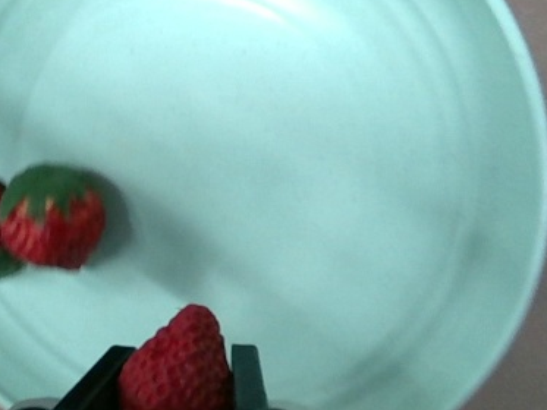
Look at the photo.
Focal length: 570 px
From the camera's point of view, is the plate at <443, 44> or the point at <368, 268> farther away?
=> The point at <368, 268>.
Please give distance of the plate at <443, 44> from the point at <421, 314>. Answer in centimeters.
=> 7.9 cm.
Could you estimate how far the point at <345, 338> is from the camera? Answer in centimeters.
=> 18.6 cm.
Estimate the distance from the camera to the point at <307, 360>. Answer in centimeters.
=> 19.1 cm.
